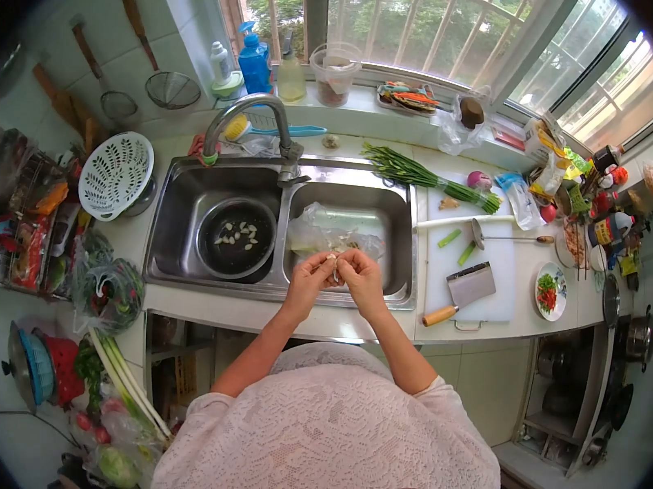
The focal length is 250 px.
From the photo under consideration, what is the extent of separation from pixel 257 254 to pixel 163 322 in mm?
478

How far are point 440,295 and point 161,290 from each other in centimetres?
76.2

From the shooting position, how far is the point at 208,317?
589 mm

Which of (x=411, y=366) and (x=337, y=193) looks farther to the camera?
(x=337, y=193)

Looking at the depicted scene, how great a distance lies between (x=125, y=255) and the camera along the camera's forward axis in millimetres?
581

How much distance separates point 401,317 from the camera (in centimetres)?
60.7

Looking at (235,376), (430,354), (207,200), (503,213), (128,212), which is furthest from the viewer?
(430,354)

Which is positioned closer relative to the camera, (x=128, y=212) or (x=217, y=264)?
(x=128, y=212)

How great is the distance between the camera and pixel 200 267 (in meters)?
0.771

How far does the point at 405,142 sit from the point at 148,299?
3.018ft

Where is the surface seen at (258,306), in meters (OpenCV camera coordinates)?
(-0.170, 0.156, 0.601)

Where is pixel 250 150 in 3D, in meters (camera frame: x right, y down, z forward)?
(-0.182, -0.226, 0.553)

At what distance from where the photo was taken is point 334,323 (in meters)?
0.625

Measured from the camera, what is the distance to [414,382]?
13.87 inches

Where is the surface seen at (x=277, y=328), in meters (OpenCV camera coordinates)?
(-0.078, 0.130, 0.373)

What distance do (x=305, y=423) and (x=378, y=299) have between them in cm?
23.3

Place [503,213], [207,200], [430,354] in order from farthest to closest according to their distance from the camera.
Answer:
[430,354], [207,200], [503,213]

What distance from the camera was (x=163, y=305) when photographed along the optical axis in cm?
58.4

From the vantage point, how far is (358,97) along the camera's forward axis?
63.6 centimetres

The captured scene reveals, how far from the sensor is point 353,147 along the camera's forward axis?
2.387 feet

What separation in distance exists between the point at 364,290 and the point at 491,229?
1.711 feet

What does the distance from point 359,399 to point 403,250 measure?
1.843ft
